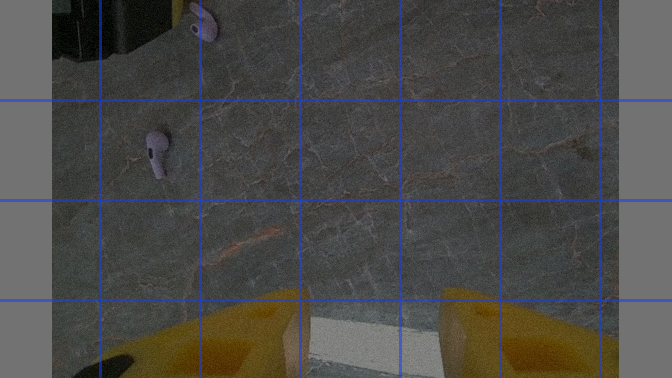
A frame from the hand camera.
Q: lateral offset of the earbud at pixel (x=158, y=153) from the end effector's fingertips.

left: 14.5cm

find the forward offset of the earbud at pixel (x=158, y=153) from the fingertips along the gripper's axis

around 19.5cm

